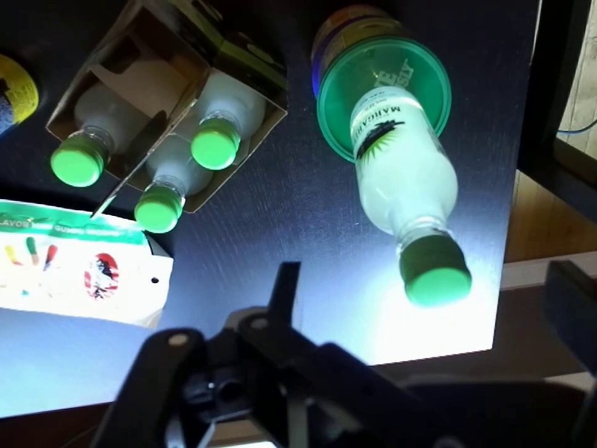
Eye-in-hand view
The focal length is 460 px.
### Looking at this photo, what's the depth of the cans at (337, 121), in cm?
It's about 29.9 centimeters away.

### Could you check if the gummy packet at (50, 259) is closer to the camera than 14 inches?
No

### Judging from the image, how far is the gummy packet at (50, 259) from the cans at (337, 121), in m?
That's roughly 0.346 meters.

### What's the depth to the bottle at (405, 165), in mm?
Somewhere near 205 millimeters.

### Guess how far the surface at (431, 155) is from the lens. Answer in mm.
It's about 208 millimeters away.

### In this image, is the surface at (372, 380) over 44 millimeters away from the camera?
Yes

